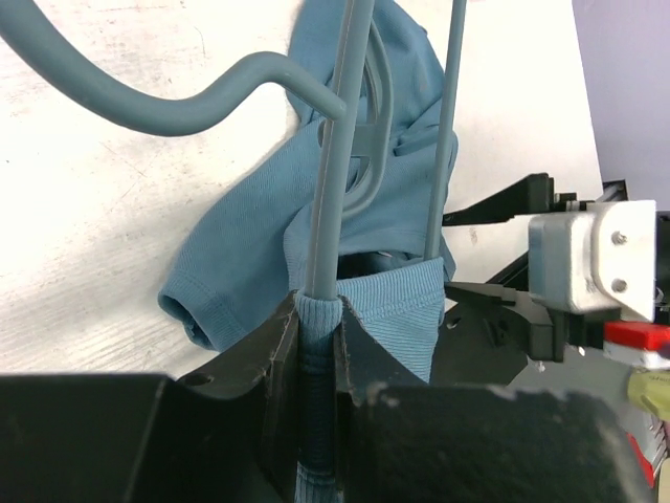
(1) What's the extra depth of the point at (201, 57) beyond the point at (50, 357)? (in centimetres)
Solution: 4.6 cm.
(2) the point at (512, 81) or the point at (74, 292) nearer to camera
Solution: The point at (74, 292).
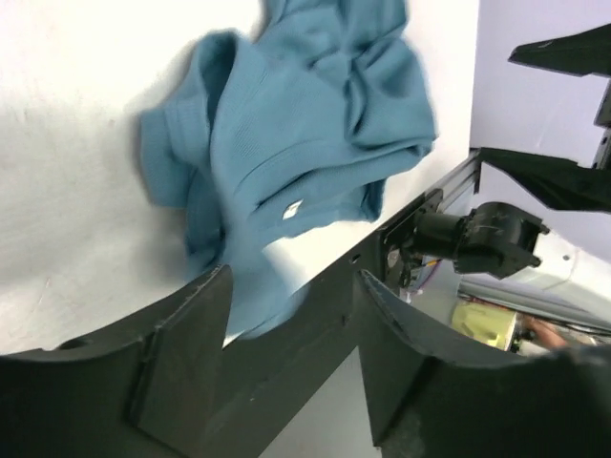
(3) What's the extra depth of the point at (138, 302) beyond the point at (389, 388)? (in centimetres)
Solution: 13.6 cm.
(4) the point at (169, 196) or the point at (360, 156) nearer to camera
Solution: The point at (169, 196).
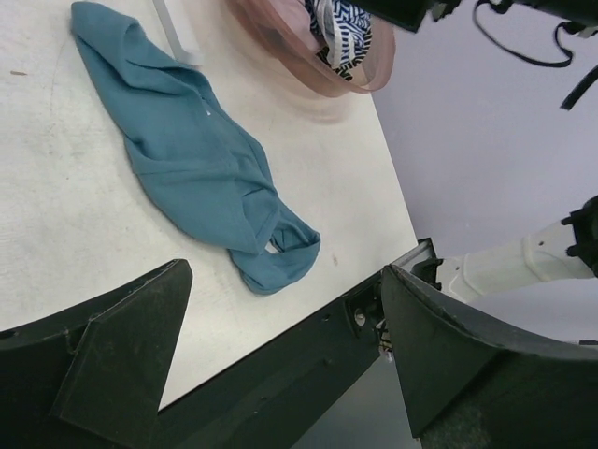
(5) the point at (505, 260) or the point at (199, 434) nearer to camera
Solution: The point at (199, 434).
